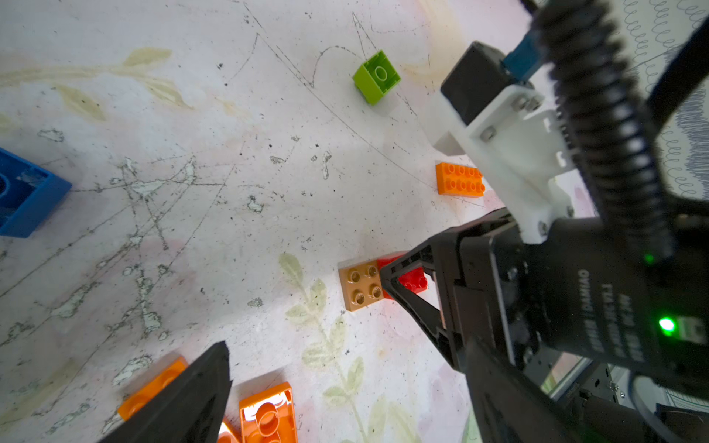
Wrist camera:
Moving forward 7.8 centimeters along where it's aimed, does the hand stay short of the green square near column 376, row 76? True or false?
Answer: True
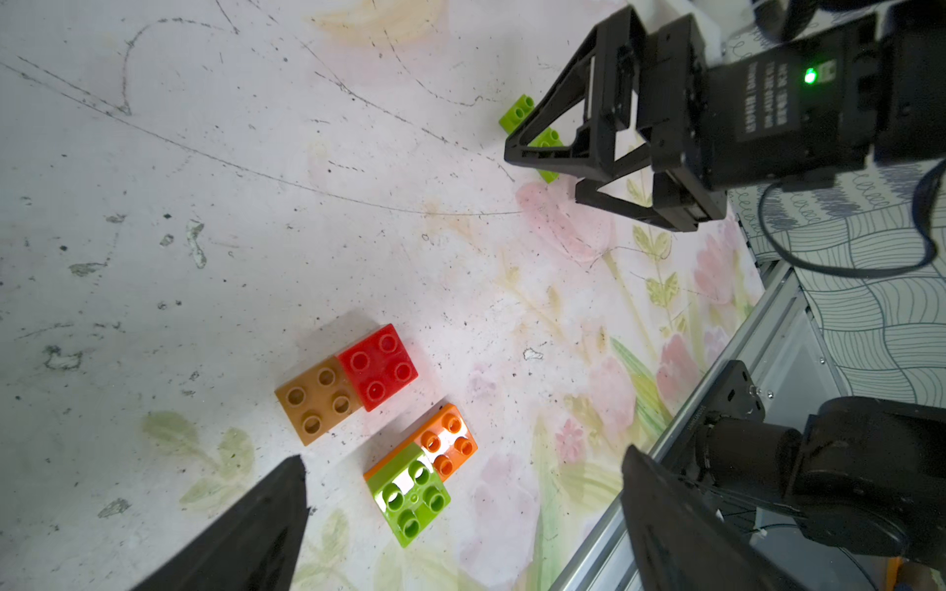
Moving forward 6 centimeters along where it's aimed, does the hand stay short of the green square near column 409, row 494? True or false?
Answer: False
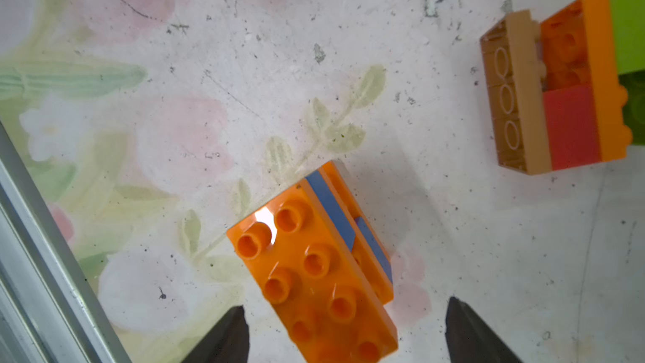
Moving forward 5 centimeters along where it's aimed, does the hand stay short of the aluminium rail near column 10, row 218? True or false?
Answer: True
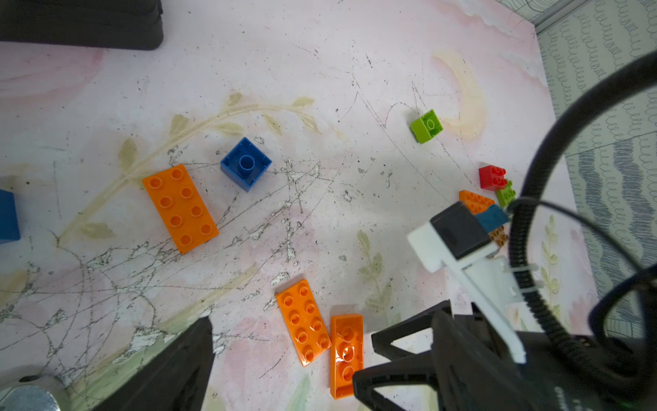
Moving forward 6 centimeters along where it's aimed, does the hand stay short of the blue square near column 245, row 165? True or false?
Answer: True
